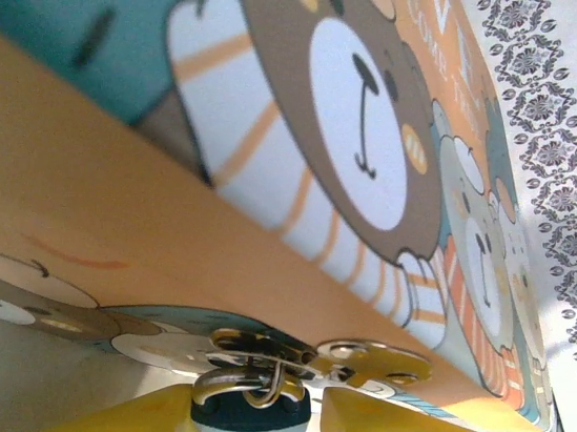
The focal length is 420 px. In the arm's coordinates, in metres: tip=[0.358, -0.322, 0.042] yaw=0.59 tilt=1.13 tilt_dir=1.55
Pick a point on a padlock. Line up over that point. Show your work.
Padlock: pixel (248, 429)
Spot straight below the gripper: (260, 406)
Gap right in the image ≈ -0.008 m
Gap up in the image ≈ -0.005 m
Image right, in the arm's axes = (cos(yaw), sin(yaw)) = (cos(0.59), sin(0.59)) = (0.831, 0.556)
Image up, in the arm's axes = (-sin(yaw), cos(yaw)) = (-0.556, 0.831)
Move = gap right · image right + gap up · image up = -0.008 · (0.831, 0.556) + (-0.005) · (-0.556, 0.831) = (-0.004, -0.009) m
Target = tip + move = (0.358, -0.322) + (-0.004, -0.009) = (0.354, -0.331) m
Length of the move = √((-0.004)² + (-0.009)²) = 0.010 m
Lined up before moving (within 0.02 m)? 0.010 < 0.02, so yes
